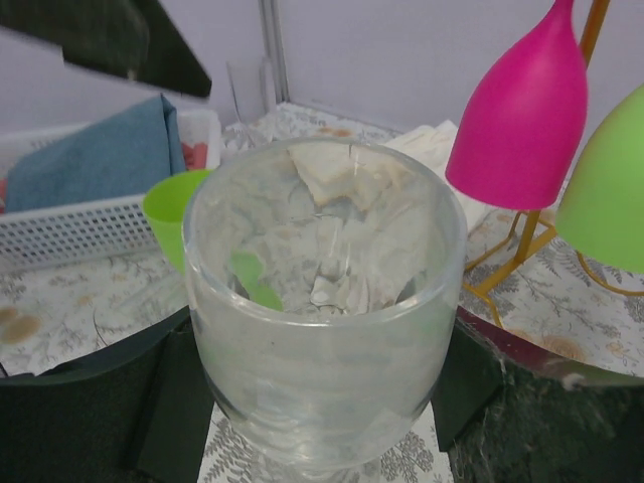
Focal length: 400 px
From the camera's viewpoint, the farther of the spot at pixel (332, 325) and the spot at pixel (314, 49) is the spot at pixel (314, 49).
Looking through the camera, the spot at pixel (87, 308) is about forty-six centimetres away.
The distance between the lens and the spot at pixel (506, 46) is sixty centimetres.
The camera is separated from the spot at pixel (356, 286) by twelve centimetres.
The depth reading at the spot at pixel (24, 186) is fifty-four centimetres.
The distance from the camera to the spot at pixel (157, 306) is forty-six centimetres.
